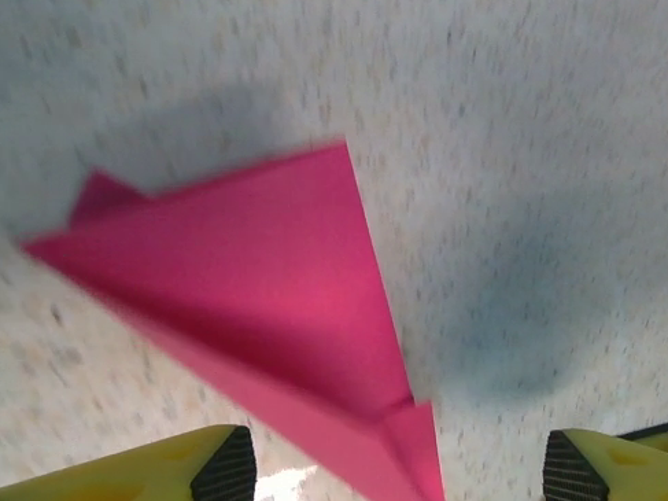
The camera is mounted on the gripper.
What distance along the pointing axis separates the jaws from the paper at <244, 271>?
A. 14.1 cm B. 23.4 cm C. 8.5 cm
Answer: C
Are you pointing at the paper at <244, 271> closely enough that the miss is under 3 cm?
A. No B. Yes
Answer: A
